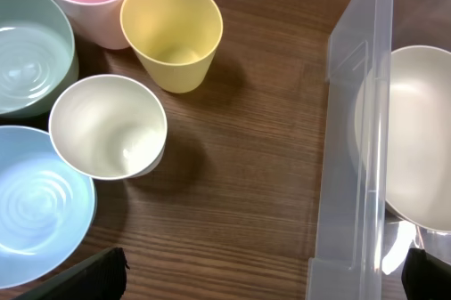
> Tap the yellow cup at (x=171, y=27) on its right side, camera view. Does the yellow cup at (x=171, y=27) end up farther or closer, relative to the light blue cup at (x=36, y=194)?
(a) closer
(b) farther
a
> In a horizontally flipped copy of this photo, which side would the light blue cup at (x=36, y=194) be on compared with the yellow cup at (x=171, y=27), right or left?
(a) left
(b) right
b
